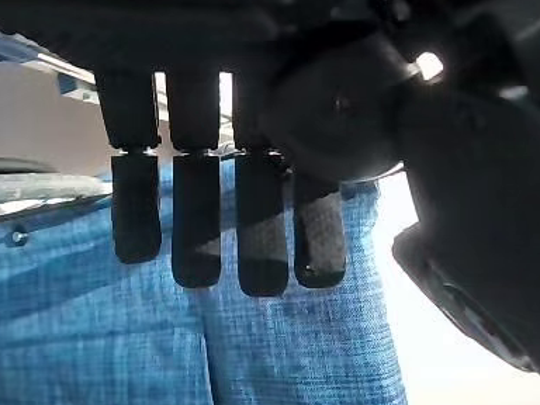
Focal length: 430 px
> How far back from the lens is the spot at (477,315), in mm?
74 millimeters
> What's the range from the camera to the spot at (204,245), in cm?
12.7 centimeters
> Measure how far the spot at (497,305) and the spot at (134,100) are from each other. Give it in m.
0.099 meters
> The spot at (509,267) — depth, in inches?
2.6 inches
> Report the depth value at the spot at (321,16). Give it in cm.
6.2 centimeters
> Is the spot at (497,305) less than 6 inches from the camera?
yes
